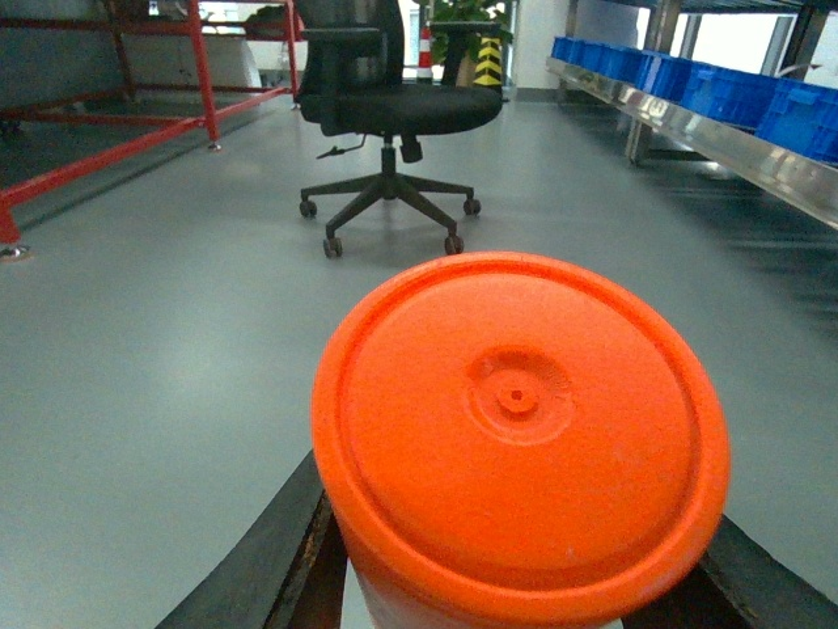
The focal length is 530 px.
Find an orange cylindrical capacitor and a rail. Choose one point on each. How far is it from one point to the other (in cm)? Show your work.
Orange cylindrical capacitor: at (519, 433), depth ≈ 6.3 cm
Rail: at (718, 134), depth ≈ 155.6 cm
Difference in the image plane ≈ 103.1 cm
Depth difference = 155.6 − 6.3 = 149.3 cm
Straight-line distance = √(difference in the image plane² + depth difference²) = √(103.1² + 149.3²) = 181.4 cm
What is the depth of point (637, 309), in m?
0.068
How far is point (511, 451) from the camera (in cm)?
6.2
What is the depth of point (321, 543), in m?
0.070
